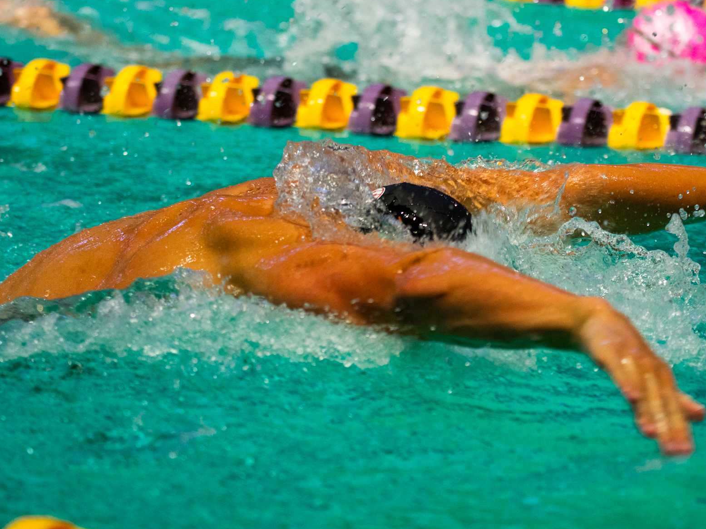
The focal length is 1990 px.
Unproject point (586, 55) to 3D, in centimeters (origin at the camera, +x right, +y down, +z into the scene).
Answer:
(115, -103, 980)

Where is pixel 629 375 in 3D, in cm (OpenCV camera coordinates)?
(37, 15, 264)

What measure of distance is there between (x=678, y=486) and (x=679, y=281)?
1.42 meters

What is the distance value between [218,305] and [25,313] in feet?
1.97

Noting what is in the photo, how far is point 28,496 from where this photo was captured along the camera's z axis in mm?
3432

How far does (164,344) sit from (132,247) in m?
0.22

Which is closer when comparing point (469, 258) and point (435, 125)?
point (469, 258)

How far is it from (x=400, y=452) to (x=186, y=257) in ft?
1.98

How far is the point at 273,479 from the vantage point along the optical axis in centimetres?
359

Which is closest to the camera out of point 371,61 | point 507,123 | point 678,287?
point 678,287

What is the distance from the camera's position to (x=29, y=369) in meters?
4.20

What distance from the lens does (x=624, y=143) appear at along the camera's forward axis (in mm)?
7733

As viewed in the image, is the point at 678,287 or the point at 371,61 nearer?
the point at 678,287

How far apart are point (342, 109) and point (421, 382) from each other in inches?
165

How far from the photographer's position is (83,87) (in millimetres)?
8576

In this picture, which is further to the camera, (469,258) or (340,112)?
(340,112)

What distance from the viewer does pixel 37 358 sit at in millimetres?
4255

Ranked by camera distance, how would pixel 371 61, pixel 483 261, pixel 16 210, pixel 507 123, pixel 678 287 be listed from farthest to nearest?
pixel 371 61, pixel 507 123, pixel 16 210, pixel 678 287, pixel 483 261

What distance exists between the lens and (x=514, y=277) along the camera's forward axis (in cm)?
300

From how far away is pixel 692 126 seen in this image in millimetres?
7690

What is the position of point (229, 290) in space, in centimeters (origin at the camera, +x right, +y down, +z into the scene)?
(-24, 5, 389)

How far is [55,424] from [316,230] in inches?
25.4

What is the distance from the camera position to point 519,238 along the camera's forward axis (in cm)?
459
